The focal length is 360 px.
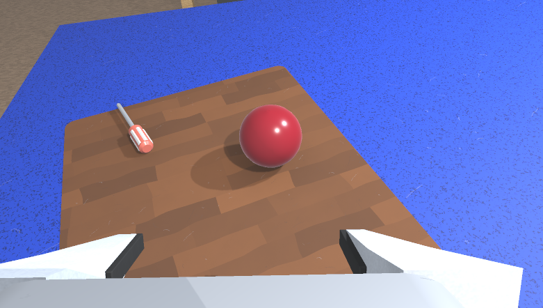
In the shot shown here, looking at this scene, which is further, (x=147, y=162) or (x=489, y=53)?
(x=489, y=53)

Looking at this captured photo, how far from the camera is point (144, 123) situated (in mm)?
464

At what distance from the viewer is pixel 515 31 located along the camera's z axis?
22.74 inches

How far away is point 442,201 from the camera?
348 millimetres

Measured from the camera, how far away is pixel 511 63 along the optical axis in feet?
1.68

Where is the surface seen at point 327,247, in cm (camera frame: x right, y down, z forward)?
(4.9, 8.3, 31.8)

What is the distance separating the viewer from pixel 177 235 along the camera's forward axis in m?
0.34

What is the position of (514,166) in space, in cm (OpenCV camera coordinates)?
(25.0, 1.3, 37.4)

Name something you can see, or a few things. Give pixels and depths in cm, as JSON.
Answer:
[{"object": "screwdriver", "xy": [138, 134], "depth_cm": 42.1}, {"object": "ball", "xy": [270, 136], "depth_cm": 34.6}]

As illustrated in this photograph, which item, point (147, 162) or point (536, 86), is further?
point (536, 86)

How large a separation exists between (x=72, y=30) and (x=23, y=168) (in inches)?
15.55

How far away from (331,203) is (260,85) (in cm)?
22.8

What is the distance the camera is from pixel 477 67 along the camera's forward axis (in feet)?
1.68

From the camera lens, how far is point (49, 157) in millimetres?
429

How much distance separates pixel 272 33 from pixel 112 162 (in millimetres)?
361

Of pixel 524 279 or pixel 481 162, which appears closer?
pixel 524 279

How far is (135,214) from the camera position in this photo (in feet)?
1.17

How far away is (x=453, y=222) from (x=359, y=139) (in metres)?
0.13
